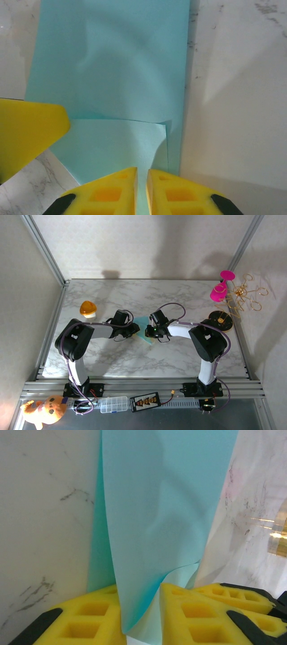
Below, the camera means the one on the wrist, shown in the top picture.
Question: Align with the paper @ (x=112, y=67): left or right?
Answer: Left

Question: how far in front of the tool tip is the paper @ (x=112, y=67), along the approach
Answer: 2.6 centimetres

